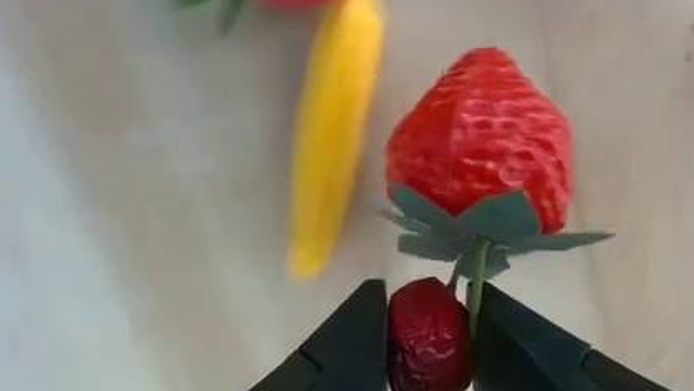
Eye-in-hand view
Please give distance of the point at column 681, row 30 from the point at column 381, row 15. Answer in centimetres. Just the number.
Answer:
6.4
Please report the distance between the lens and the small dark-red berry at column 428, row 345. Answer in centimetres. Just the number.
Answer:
8.8
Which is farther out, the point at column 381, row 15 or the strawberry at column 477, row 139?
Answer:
point at column 381, row 15
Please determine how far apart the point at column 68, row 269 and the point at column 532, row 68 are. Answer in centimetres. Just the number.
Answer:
12.2
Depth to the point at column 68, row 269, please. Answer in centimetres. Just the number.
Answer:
14.1
